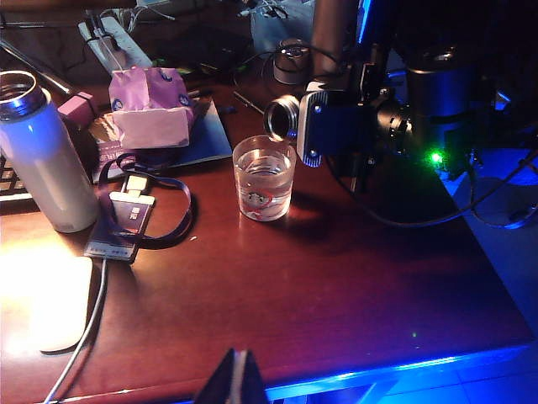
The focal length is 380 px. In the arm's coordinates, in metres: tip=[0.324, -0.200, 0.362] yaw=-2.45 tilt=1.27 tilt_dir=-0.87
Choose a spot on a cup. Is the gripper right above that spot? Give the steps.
Cup: pixel (264, 160)
Where the gripper would land: below the image
Gap right in the image ≈ -0.016 m
Gap up in the image ≈ 0.343 m
Image right, in the arm's axes = (cos(yaw), sin(yaw)) = (cos(-2.45), sin(-2.45)) = (-0.770, -0.638)
Image up, in the arm's axes = (-sin(yaw), cos(yaw)) = (0.638, -0.770)
Move = gap right * image right + gap up * image up = -0.016 * (-0.770, -0.638) + 0.343 * (0.638, -0.770) = (0.231, -0.254) m
Target = tip + move = (0.324, -0.200) + (0.231, -0.254) = (0.555, -0.454) m
Length of the move = sqrt(0.231^2 + (-0.254)^2) = 0.343 m
Lined up (within 0.02 m)? 0.343 >= 0.02, so no
